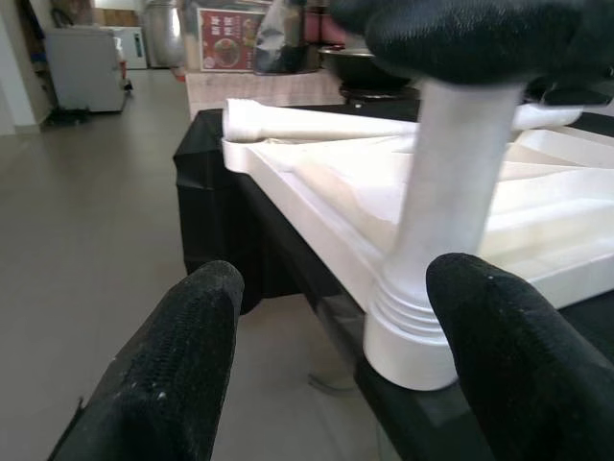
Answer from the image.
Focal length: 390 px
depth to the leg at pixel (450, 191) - 0.156 m
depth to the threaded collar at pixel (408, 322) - 0.186 m
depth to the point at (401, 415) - 0.193 m
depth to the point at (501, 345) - 0.069 m
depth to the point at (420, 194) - 0.165 m
